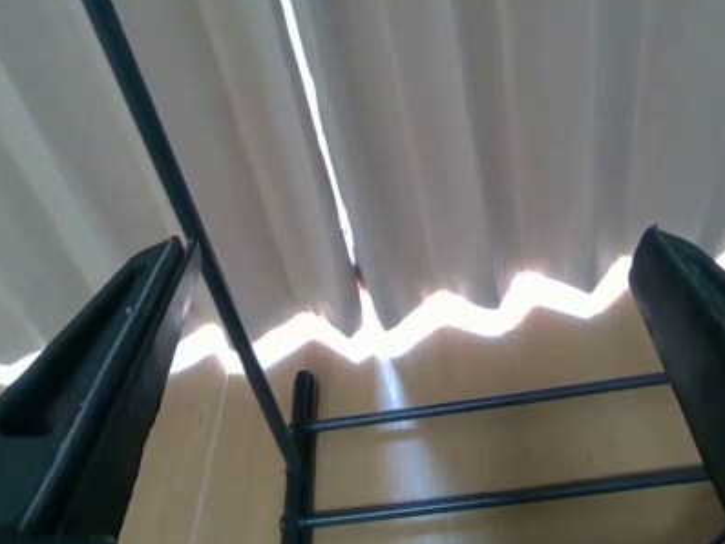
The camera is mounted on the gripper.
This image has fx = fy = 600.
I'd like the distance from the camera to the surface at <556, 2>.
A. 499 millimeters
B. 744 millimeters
B.
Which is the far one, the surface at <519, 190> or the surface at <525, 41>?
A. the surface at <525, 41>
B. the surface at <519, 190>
B.
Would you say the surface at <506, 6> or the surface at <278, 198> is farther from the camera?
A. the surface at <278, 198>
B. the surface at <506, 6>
A.
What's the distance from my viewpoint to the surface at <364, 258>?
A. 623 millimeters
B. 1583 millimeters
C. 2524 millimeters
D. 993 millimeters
D.
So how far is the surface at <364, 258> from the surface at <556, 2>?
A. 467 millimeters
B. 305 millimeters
A.
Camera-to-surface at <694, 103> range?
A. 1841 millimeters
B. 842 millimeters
B.
